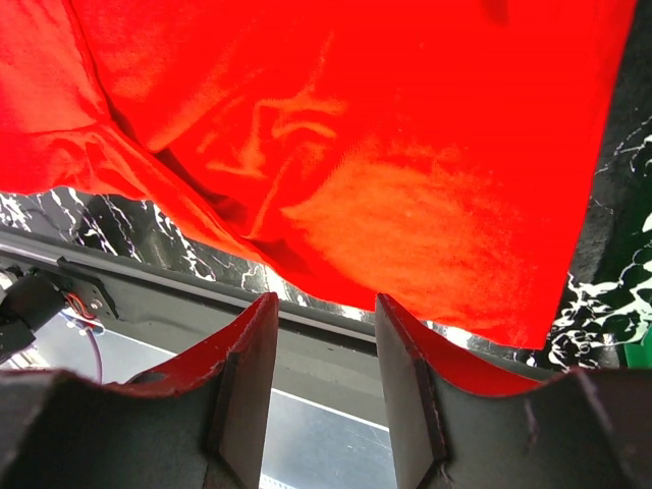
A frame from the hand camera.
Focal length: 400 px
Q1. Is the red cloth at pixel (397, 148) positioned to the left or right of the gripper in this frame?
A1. right

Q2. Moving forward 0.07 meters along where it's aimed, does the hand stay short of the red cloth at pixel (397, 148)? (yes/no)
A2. yes

